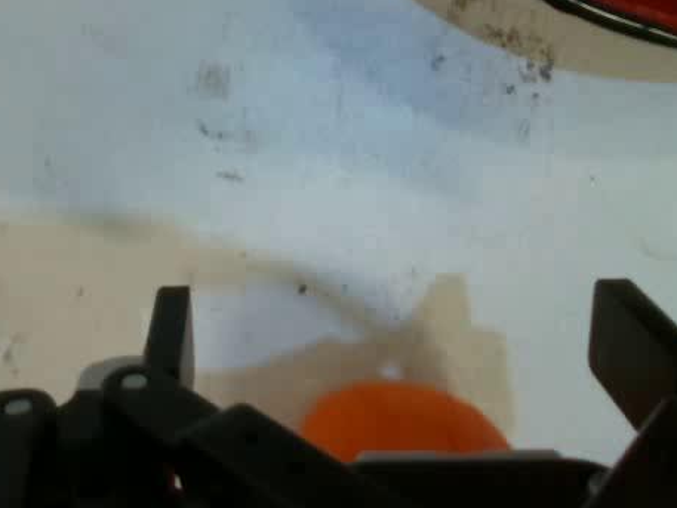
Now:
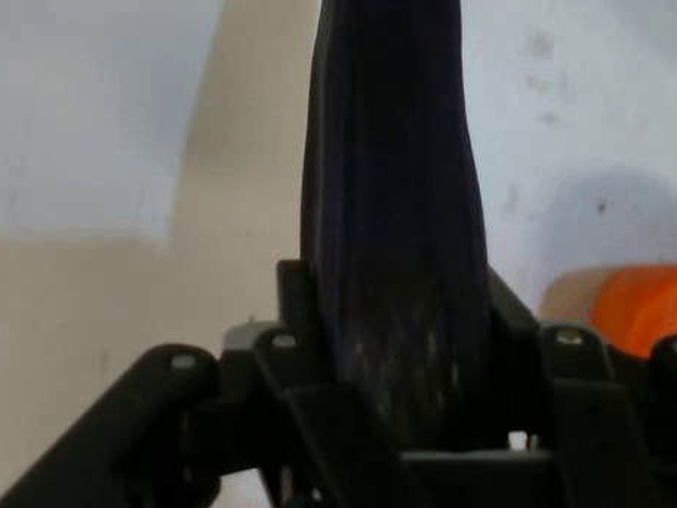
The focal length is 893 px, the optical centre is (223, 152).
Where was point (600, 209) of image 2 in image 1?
[300, 290]
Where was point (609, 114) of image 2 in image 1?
[306, 166]
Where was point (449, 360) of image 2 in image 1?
out of view
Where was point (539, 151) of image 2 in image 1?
[220, 220]
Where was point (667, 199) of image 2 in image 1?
[384, 269]
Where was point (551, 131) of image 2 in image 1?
[234, 192]
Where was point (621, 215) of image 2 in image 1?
[328, 294]
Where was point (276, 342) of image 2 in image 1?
on the gripper
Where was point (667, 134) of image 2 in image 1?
[379, 185]
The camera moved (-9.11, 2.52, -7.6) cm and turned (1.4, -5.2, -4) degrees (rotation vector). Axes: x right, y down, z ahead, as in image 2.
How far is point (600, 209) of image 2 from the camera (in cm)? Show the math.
Same point in image 1: (300, 290)
Lens distortion: small
Without the rotation = (300, 290) rotated by (-1.4, 5.2, 4) degrees = (372, 322)
Parallax in x = 372 - 600 = -228 px
Pixels from centre = 372 - 223 = 149 px
Depth = (focal length * move right - pixels from centre * move ahead) / parallax = (893 * (-9.11) - 149 * (-7.6)) / (-228) = (-8135.23 - (-1132.4)) / (-228) = -7002.83 / (-228) = 30.7 cm
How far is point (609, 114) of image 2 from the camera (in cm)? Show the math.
Same point in image 1: (306, 166)
Lens distortion: small
Without the rotation = (306, 166) rotated by (-1.4, 5.2, 4) degrees = (387, 197)
Parallax in x = 387 - 609 = -222 px
Pixels from centre = 387 - 223 = 164 px
Depth = (focal length * move right - pixels from centre * move ahead) / parallax = (893 * (-9.11) - 164 * (-7.6)) / (-222) = (-8135.23 - (-1246.4)) / (-222) = -6888.83 / (-222) = 31.0 cm
